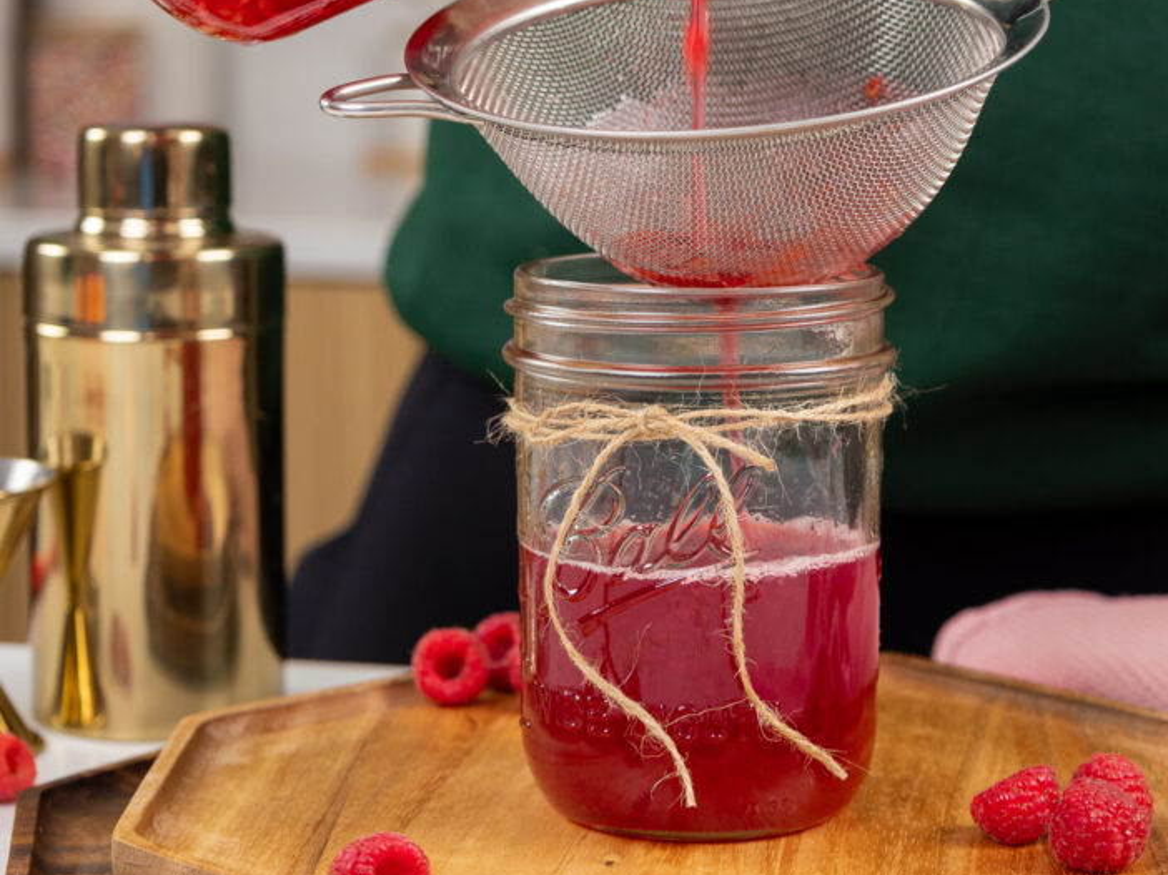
Measured point to point, the shaker lid at (x=153, y=243) and the mason jar at (x=696, y=546) are 18.6 centimetres apart.
Measured point to point, the fine mesh strainer at (x=779, y=92) and the gold cocktail shaker at (x=157, y=443) are 18.6 centimetres apart.
In reality, the shaker lid at (x=153, y=243) is 6.7 centimetres wide.
